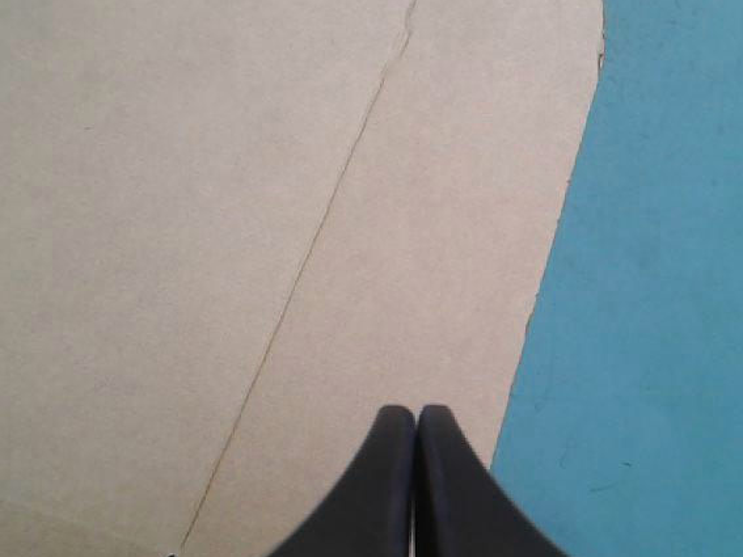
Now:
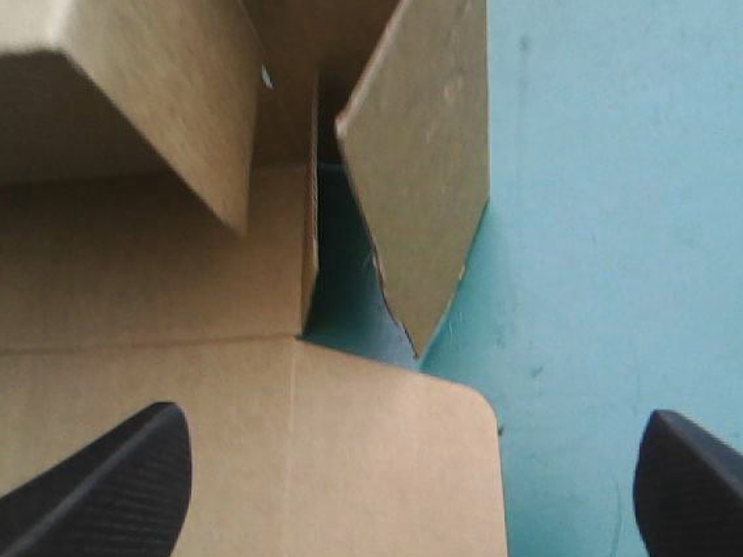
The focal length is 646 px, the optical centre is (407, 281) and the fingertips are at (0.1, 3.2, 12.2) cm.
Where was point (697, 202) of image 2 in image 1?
[659, 226]
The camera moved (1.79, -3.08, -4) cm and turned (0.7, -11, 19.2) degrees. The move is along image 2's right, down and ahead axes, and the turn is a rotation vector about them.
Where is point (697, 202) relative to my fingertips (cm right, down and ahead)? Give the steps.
Same point in image 1: (659, 226)
Lens distortion: small
Corrected for the turn = (659, 226) rotated by (-0.7, 11, -19.2) degrees = (777, 120)
Shift in y = 120 - 202 = -82 px
Pixels from centre = 120 - 281 = -161 px
Depth = (focal length * move down - pixels from centre * move ahead) / shift = (646 * (-3.08) - (-161) * (-4)) / (-82) = (-1989.68 - 644) / (-82) = -2633.68 / (-82) = 32.1 cm
Right of the camera = (x - centre x) * depth / focal length = (697 - 407) * 32.1 / 646 = 14.4 cm
Down from the camera = (y - centre y) * depth / focal length = (202 - 281) * 32.1 / 646 = -3.9 cm
Offset = (right, down, depth) - fingertips = (14.4, -3.9, 32.1) - (0.1, 3.2, 12.2) = (14.3, -7.1, 19.9) cm
Is that point where the fingertips would close? no
